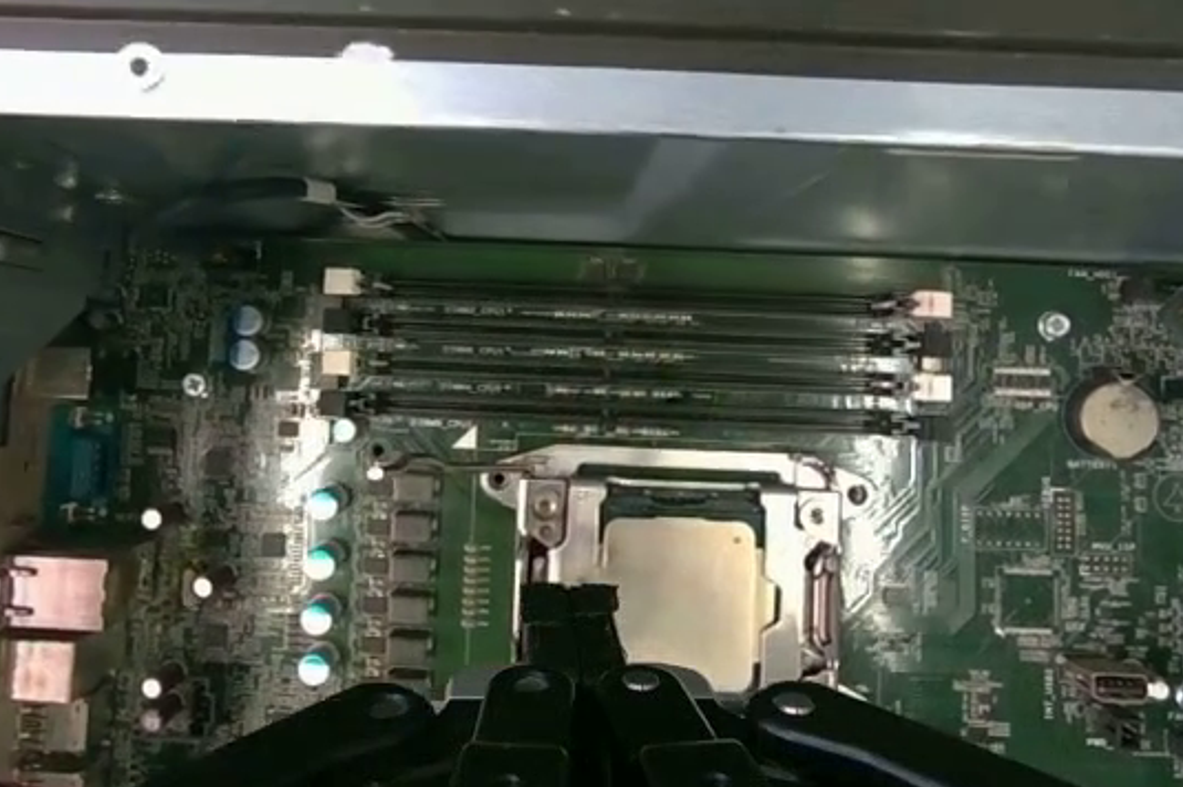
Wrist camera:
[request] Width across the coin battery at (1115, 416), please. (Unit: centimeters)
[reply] Somewhere near 2.4 centimeters.
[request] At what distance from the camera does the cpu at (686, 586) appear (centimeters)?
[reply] Around 22.0 centimeters.
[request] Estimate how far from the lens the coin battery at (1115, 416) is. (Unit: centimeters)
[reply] I'd estimate 22.4 centimeters.
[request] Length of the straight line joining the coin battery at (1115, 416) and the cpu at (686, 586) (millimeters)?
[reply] Looks like 119 millimeters.
